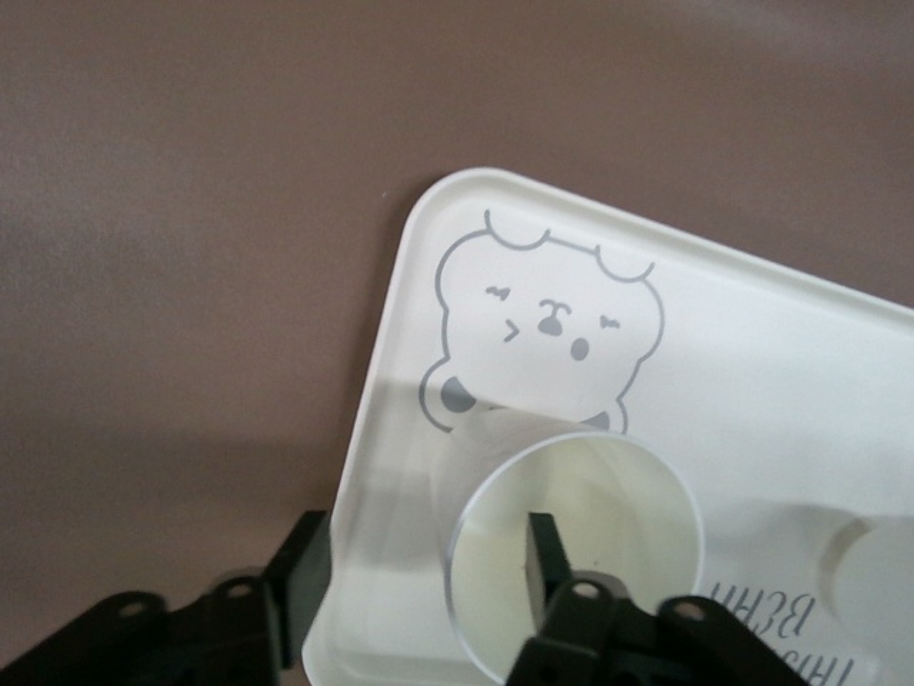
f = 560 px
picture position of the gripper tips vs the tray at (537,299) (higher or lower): lower
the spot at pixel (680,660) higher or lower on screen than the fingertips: lower
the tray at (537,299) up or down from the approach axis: up
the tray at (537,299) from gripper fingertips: 4 inches
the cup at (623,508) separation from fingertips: 3 inches
